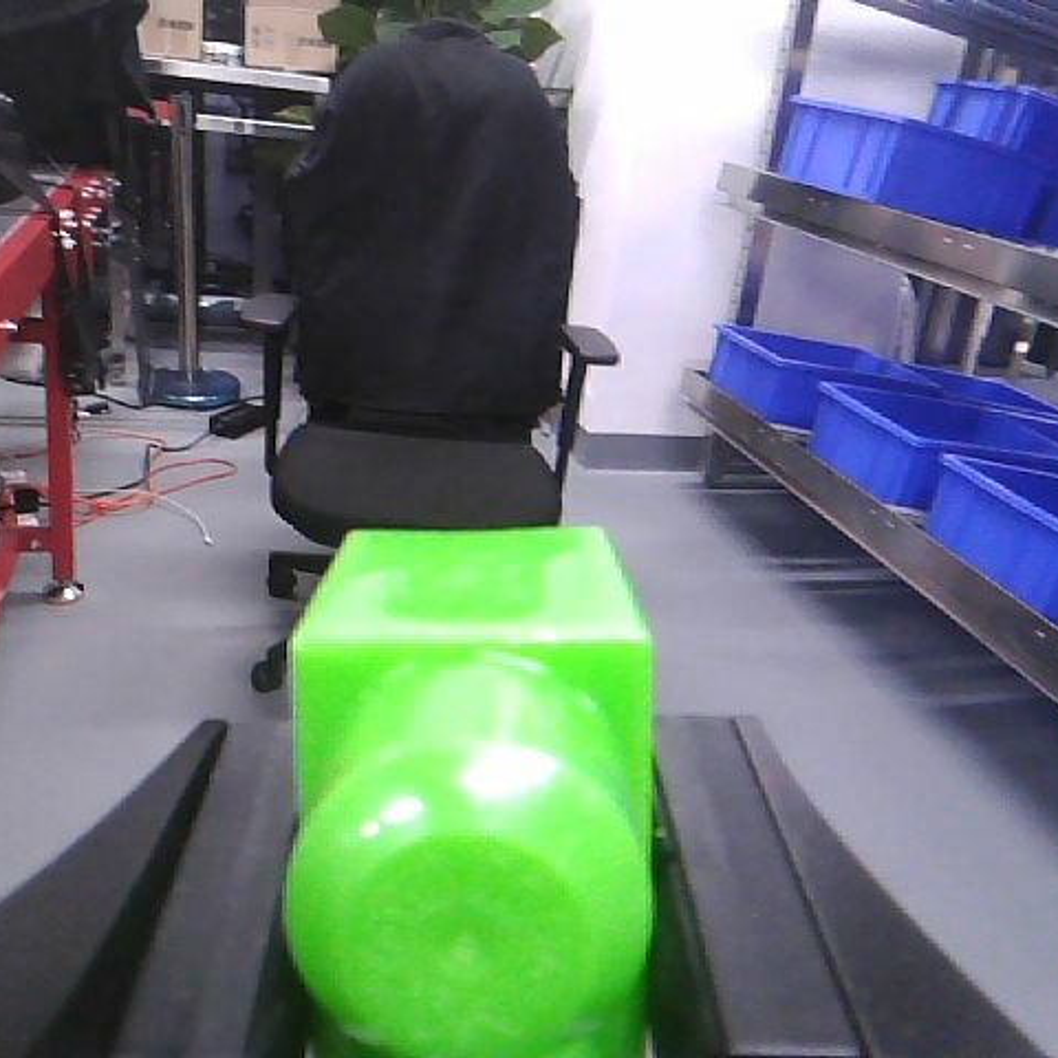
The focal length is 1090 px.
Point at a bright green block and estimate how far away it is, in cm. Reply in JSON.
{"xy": [468, 898], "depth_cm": 7.6}
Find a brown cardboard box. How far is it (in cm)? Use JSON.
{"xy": [305, 54], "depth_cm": 361.8}
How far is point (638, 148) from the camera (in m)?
2.700
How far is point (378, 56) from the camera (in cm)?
195.2
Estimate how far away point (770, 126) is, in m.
2.634
